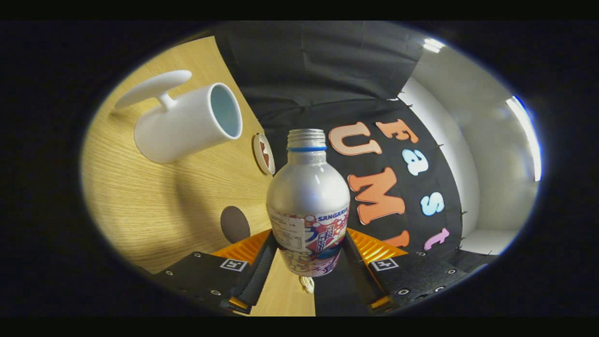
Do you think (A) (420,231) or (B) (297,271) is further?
(A) (420,231)

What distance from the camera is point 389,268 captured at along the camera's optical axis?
60 millimetres

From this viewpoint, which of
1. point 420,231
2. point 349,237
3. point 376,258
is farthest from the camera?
point 420,231

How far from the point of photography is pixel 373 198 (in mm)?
740

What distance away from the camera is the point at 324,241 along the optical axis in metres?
0.105

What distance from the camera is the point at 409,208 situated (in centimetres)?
69.1

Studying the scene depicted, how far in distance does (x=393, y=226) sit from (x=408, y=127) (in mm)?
731

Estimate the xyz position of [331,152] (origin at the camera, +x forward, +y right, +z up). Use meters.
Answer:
(0.856, 0.174, 0.105)

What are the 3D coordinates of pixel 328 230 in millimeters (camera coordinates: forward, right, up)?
(104, 20, -51)

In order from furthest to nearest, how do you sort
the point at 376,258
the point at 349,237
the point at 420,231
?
1. the point at 420,231
2. the point at 349,237
3. the point at 376,258

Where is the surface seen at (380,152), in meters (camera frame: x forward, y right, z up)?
(0.813, 0.458, 0.108)

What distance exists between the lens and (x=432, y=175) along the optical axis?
723 mm

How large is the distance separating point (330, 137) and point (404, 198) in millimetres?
577

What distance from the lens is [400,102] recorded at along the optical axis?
92.9cm

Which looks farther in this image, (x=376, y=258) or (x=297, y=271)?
(x=297, y=271)

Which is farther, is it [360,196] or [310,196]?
[360,196]

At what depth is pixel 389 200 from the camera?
0.723 m

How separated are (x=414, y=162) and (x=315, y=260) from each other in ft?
3.111

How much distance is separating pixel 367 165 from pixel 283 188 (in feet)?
2.599

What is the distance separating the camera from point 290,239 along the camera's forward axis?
4.23 inches

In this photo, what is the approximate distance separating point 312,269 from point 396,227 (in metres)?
0.793

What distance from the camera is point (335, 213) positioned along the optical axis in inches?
4.00
